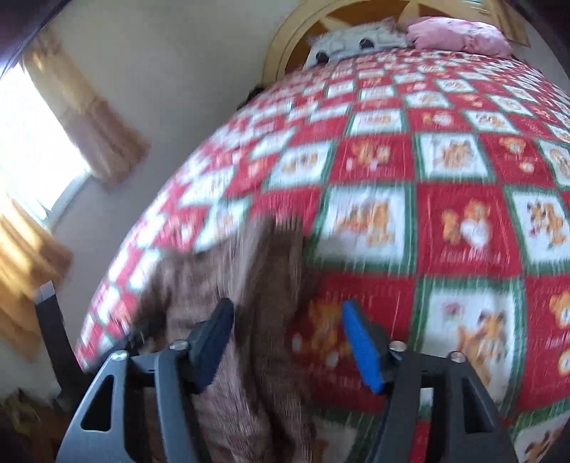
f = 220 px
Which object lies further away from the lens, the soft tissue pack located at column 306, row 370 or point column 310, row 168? I can't answer that: there isn't a soft tissue pack in the photo.
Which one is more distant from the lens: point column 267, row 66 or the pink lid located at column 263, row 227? I can't answer that: there isn't a pink lid in the photo.
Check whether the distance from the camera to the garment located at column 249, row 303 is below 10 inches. yes
